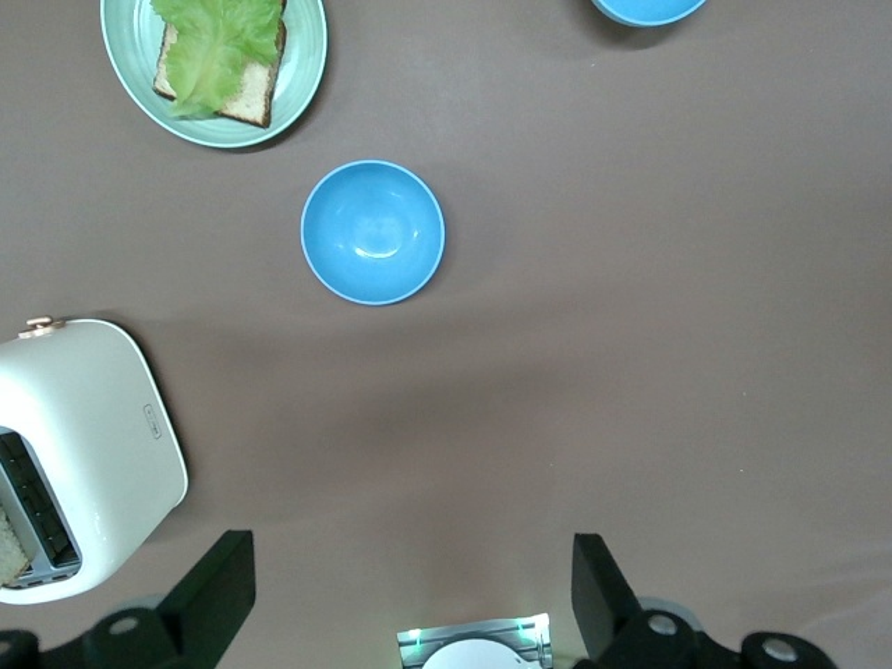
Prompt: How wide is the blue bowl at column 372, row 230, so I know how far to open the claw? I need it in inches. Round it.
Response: Approximately 5 in

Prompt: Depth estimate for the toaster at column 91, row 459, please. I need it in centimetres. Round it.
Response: Approximately 47 cm

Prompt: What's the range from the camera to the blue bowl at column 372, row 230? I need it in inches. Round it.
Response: Approximately 22 in

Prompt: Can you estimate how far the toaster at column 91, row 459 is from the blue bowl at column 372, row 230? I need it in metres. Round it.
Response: Approximately 0.33 m

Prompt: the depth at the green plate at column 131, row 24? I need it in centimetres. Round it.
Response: Approximately 49 cm

